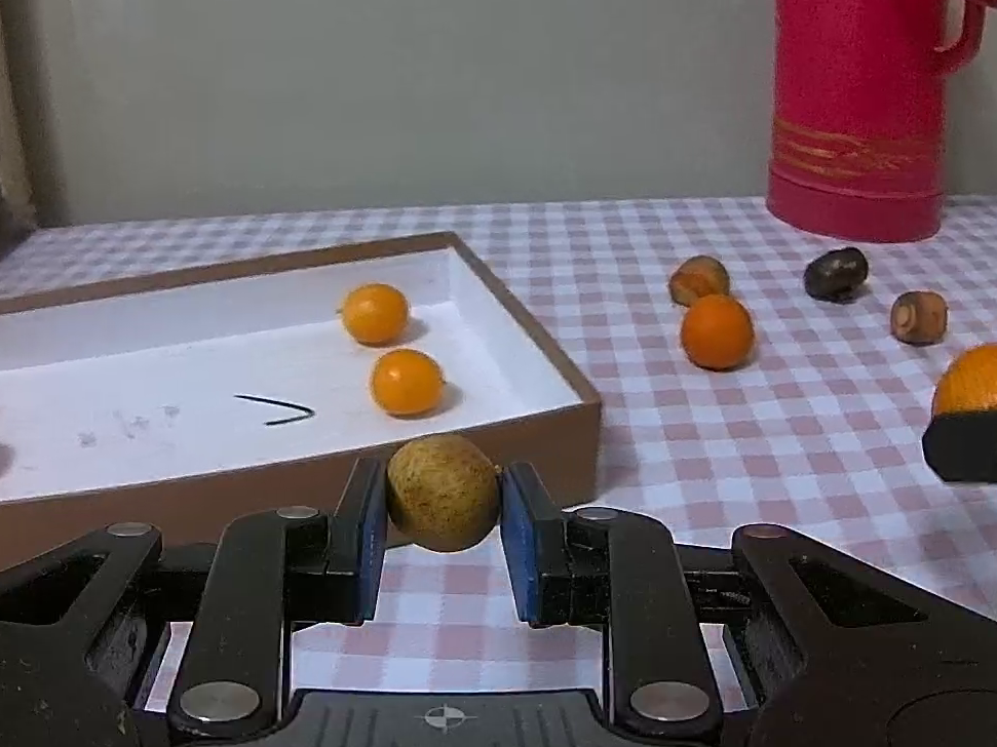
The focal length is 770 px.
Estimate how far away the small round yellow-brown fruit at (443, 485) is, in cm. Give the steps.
Physical size ≈ 2.2 cm
Opposite edges: (443, 434), (443, 551)
Size in pixels = 551 - 434 = 117 px
Depth = focal length * physical size / size in pixels = 770 * 2.2 / 117 = 14.5 cm
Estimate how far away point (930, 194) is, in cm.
50.2
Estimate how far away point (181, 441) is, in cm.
33.5
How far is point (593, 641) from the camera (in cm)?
22.0
